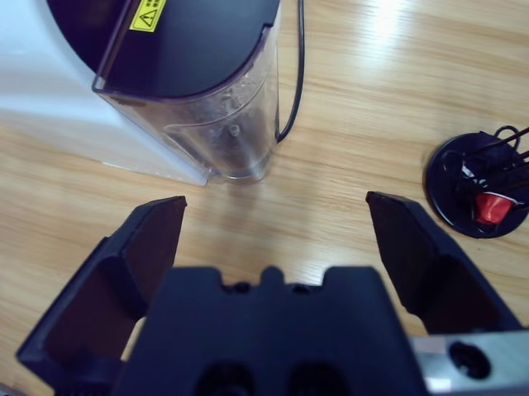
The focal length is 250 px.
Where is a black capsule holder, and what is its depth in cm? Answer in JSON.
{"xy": [479, 186], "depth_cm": 23.7}
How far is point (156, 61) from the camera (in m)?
0.107
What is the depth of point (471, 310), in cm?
6.5
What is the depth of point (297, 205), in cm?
26.6
